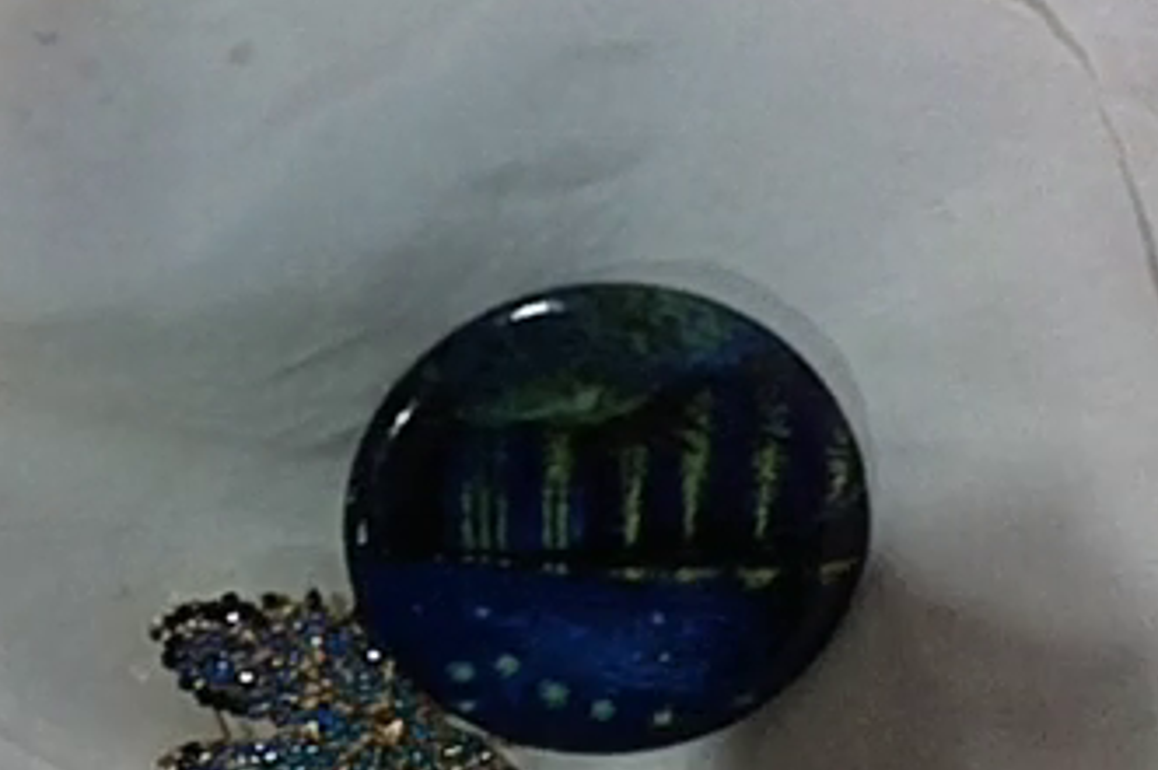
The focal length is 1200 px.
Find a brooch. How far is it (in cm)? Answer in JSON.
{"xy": [348, 761], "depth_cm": 10.7}
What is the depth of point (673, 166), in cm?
11.3
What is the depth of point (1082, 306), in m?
0.095
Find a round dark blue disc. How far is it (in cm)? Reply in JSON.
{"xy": [606, 498], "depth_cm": 10.0}
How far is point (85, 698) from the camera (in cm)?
11.7
